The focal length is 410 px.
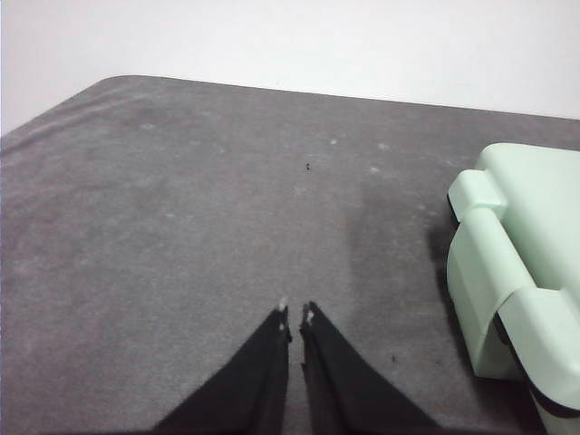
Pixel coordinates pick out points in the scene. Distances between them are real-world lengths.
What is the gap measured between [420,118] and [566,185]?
37.6cm

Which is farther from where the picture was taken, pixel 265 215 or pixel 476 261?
pixel 265 215

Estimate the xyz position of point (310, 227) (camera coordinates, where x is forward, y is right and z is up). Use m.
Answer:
(0.363, 0.012, -0.008)

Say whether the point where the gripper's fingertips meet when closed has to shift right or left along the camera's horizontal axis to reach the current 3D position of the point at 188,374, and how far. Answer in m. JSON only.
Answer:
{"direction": "left", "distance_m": 0.062}

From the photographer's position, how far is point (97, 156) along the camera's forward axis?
1.455 feet

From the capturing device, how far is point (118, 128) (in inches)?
19.99

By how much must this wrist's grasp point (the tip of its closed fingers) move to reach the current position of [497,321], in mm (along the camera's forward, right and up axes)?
(83, 99, -22)

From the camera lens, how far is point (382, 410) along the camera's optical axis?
0.229 ft

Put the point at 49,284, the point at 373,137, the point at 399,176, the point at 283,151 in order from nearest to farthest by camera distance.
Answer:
1. the point at 49,284
2. the point at 399,176
3. the point at 283,151
4. the point at 373,137

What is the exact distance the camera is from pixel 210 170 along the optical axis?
434 mm

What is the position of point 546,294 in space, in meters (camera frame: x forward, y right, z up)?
(0.194, 0.117, -0.036)

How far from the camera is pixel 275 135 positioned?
52.7 cm

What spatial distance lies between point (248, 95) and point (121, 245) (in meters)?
0.396

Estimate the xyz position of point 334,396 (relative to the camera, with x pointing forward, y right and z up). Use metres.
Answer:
(0.075, 0.007, -0.032)

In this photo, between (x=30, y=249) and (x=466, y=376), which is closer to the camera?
(x=466, y=376)

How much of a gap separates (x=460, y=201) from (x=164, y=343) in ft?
0.699

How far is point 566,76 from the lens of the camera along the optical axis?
63.5cm

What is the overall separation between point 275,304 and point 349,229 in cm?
11.3

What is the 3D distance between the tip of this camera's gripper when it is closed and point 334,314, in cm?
16.2

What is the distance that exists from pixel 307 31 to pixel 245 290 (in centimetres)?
48.4

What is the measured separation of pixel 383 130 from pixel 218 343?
1.354 feet

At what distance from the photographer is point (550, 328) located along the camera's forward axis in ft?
0.582

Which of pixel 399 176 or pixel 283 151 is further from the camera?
pixel 283 151

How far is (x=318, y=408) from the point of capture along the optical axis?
0.327 feet

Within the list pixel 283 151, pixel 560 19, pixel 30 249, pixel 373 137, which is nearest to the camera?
pixel 30 249

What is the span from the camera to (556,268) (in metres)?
0.207

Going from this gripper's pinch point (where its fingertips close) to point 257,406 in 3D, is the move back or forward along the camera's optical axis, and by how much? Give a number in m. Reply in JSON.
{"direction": "back", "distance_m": 0.047}
